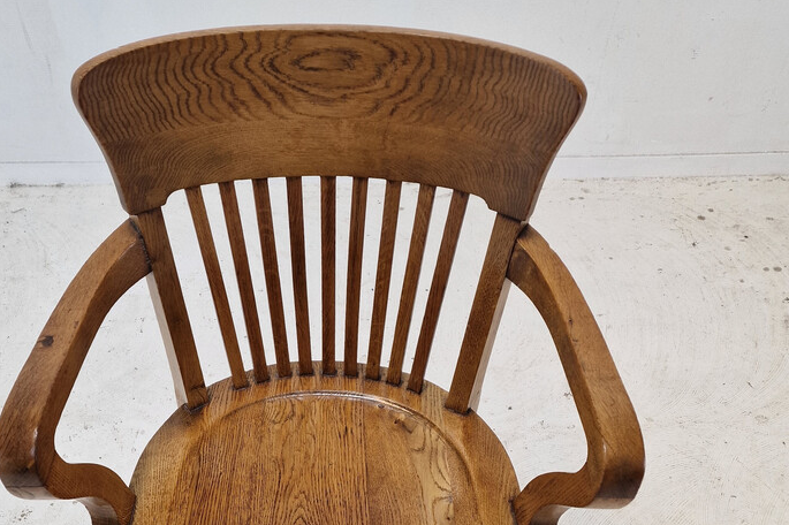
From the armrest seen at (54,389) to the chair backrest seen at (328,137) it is 0.43 m.
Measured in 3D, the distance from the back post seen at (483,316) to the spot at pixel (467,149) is 0.20 m.
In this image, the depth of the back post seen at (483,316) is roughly 1.45 m.
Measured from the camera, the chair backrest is 1.40 m away.
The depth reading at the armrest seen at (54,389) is 1.23 m.
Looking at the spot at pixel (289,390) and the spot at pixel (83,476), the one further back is the spot at pixel (289,390).
